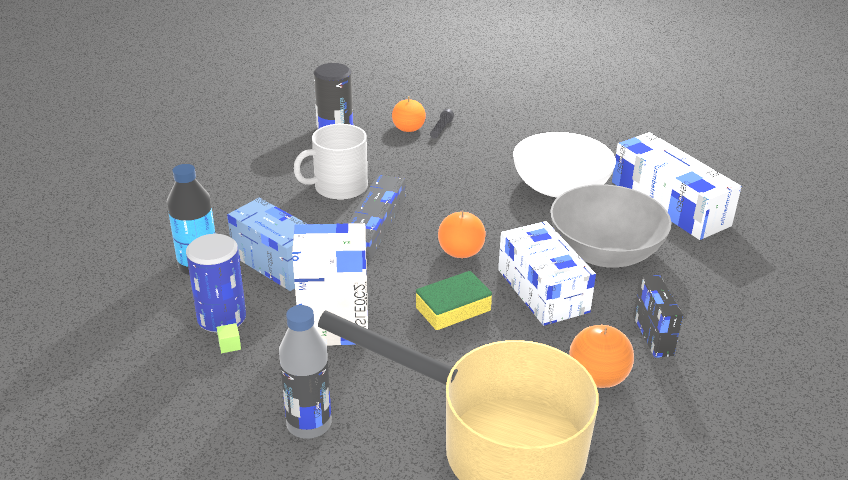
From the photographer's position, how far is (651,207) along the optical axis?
4.726 ft

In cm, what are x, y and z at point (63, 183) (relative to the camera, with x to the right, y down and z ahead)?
(-59.9, -9.4, 157.1)

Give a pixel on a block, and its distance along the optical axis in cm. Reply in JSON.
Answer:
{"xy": [228, 338], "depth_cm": 122.7}

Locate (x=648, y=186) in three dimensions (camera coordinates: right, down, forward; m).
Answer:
(0.361, -0.086, 1.520)

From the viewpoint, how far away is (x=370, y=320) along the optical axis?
1.296m

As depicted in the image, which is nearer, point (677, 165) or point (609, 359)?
point (609, 359)

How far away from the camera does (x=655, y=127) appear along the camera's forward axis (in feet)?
5.752

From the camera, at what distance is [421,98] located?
6.027 feet

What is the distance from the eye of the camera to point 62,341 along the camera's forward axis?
1.254m

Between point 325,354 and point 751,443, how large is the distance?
515 mm

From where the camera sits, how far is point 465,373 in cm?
111.4

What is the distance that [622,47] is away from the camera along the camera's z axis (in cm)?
204.4

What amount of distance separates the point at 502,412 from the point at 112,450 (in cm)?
46.3

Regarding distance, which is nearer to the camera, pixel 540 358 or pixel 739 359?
pixel 540 358

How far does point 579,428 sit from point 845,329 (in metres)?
0.439

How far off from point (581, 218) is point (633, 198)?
0.085 metres

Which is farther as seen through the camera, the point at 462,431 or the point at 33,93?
the point at 33,93

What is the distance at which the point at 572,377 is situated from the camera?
3.639 ft

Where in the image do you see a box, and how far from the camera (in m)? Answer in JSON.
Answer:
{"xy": [265, 239], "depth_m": 1.327}
